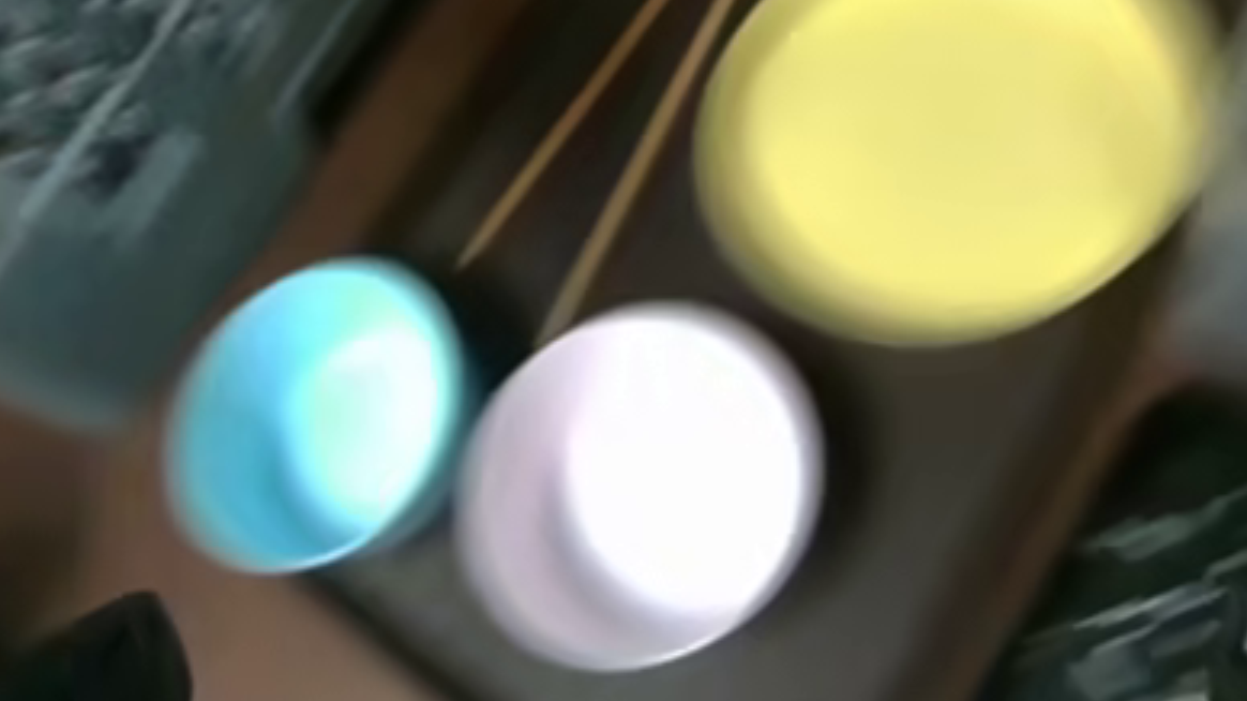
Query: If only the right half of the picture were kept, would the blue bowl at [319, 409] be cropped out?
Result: Yes.
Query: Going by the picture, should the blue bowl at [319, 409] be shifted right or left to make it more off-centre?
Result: Left.
